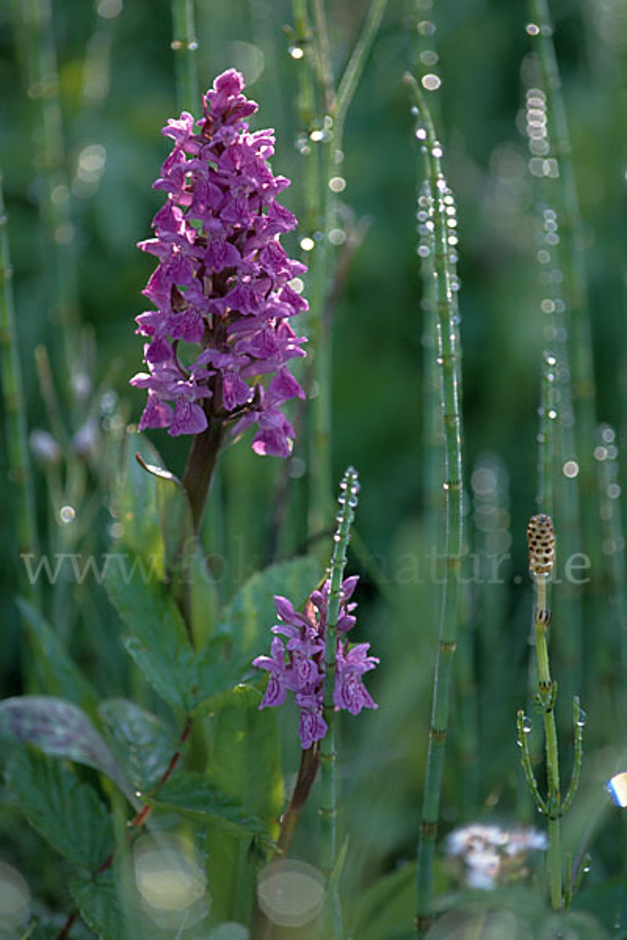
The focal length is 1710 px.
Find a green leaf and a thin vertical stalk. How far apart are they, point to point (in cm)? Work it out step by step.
Green leaf: pixel (245, 785), depth ≈ 41.5 cm
Thin vertical stalk: pixel (329, 693), depth ≈ 38.8 cm
Difference across the image ≈ 3.3 cm
Depth difference = 41.5 - 38.8 = 2.7 cm
Straight-line distance = sqrt(difference across the image^2 + depth difference^2) = sqrt(3.3^2 + 2.7^2) = 4.3 cm
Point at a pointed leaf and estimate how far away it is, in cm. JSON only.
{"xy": [168, 644], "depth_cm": 43.4}
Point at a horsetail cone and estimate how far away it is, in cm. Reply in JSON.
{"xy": [541, 544], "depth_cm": 38.4}
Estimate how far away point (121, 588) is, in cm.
43.6
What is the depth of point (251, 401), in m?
0.420
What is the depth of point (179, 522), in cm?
43.9
